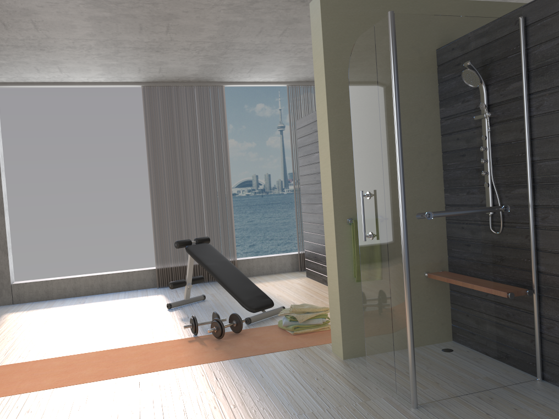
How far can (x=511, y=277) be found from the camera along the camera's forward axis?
2734 mm

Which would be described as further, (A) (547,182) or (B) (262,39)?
(B) (262,39)

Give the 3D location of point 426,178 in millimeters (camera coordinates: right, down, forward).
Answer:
(772, -164, 2571)

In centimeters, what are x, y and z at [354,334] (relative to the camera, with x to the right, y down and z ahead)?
(52, 87, 340)

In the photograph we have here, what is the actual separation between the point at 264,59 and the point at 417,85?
11.6 ft

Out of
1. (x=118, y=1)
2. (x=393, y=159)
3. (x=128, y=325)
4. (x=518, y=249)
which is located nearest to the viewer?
(x=393, y=159)

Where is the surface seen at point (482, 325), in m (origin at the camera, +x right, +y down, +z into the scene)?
(1.12, 0.64, 2.68)

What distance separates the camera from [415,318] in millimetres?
2564

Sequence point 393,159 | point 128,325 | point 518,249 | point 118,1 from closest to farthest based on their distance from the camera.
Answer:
point 393,159 → point 518,249 → point 118,1 → point 128,325

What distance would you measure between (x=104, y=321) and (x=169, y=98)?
3160 mm

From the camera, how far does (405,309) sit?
8.43 ft

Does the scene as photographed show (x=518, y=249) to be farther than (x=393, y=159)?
Yes

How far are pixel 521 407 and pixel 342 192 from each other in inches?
64.2

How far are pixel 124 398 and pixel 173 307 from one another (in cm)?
236

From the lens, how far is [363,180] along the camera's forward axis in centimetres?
292

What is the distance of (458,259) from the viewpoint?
2633mm

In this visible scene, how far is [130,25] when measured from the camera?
434 centimetres

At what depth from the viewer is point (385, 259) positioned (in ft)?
8.97

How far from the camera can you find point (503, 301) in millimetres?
2722

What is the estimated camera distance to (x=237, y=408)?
2.73m

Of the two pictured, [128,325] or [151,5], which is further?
[128,325]

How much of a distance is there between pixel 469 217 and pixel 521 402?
1004 mm

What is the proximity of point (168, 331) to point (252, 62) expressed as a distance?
130 inches
